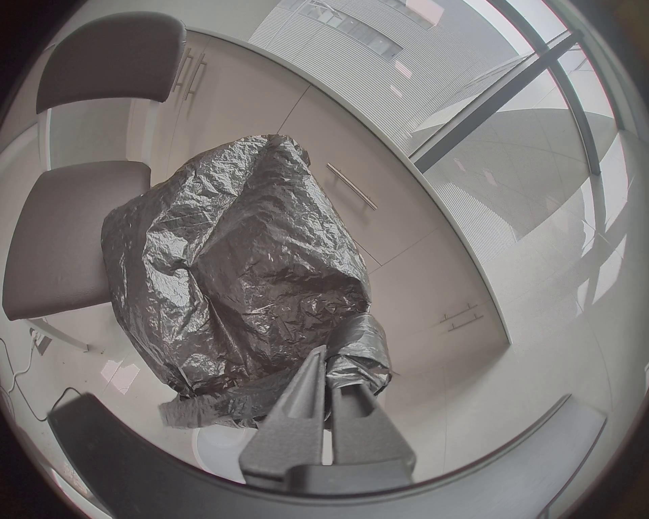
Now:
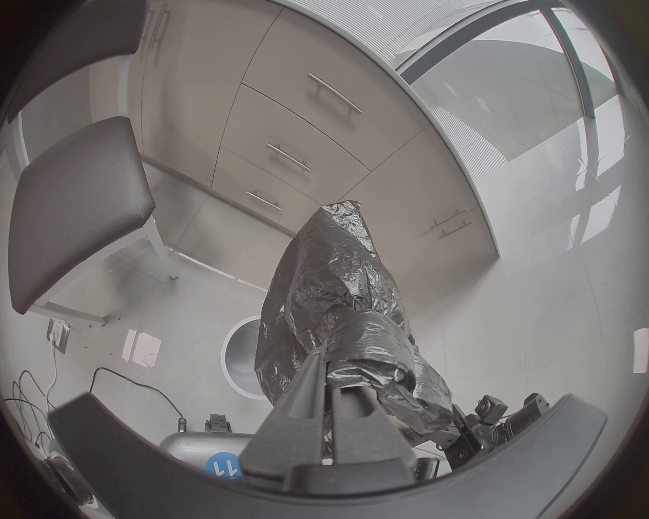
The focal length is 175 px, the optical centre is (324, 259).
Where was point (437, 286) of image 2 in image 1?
[443, 376]
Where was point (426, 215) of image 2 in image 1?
[435, 309]
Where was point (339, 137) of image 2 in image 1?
[352, 229]
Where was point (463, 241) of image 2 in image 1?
[473, 332]
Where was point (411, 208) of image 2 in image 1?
[420, 303]
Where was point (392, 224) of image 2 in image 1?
[399, 316]
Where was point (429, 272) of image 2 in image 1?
[435, 361]
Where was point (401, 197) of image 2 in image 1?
[410, 292]
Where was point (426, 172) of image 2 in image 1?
[439, 269]
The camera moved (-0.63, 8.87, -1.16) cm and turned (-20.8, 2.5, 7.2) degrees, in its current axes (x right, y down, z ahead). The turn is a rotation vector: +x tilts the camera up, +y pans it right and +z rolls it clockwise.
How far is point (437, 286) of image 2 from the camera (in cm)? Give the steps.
In image 1: (443, 376)
Lens distortion: too large to triangulate
Depth by eye ≈ 91.3 cm
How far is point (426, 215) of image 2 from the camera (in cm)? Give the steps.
In image 1: (435, 309)
Lens distortion: too large to triangulate
Depth by eye ≈ 59.5 cm
